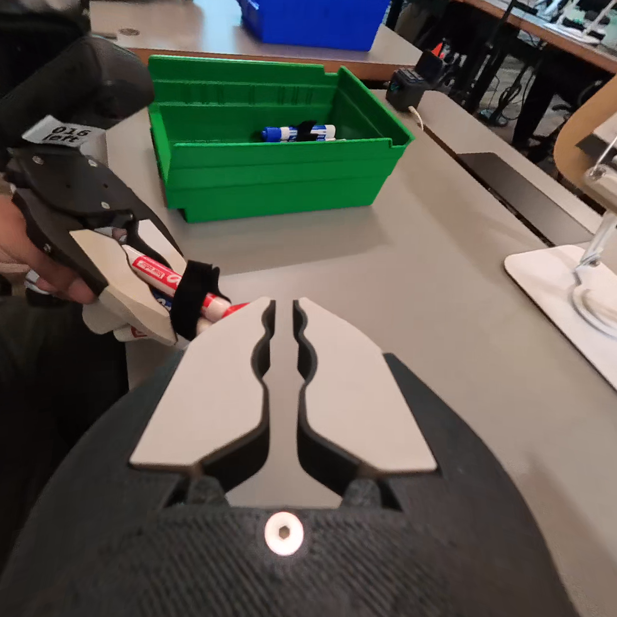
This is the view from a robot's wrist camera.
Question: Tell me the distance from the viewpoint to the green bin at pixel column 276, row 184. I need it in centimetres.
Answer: 37.0 centimetres.

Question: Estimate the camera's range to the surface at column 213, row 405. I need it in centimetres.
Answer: 7.5 centimetres.

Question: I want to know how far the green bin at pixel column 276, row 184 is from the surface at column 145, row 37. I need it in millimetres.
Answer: 487 millimetres.

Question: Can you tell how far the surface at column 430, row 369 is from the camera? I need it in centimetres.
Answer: 32.2 centimetres.

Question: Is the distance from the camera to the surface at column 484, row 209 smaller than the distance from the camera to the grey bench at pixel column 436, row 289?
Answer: Nope.

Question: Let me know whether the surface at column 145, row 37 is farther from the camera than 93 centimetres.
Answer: Nope.

